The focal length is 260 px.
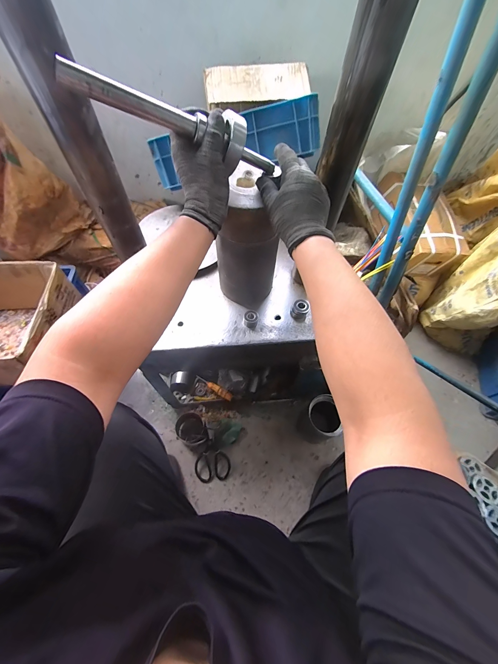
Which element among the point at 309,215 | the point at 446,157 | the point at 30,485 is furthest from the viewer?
the point at 446,157

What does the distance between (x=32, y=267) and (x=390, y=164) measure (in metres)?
1.225

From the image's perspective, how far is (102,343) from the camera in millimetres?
273

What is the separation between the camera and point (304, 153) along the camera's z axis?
67.7 cm

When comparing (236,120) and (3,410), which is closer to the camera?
(3,410)

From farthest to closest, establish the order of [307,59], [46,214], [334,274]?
[46,214] → [307,59] → [334,274]

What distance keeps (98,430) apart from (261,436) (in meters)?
0.732

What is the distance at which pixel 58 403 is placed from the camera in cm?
23.3

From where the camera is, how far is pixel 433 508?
0.186m

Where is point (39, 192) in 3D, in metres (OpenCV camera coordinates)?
(-0.688, -0.460, 0.866)

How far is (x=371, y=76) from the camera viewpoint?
337 mm

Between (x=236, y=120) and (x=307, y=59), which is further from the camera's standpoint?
(x=307, y=59)

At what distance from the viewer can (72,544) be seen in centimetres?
24.9

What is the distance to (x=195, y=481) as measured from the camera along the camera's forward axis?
84.1cm

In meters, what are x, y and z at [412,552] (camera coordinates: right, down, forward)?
(0.108, 0.146, 0.174)

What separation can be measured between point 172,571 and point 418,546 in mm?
253

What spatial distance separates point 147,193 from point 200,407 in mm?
862

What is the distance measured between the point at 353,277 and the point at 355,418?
0.541 feet

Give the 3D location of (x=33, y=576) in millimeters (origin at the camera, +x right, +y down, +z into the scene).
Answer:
(-153, 174, 187)

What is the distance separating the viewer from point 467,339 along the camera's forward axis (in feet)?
3.489

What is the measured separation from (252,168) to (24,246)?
908mm

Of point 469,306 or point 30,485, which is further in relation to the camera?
point 469,306

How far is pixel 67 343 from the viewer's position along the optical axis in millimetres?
257
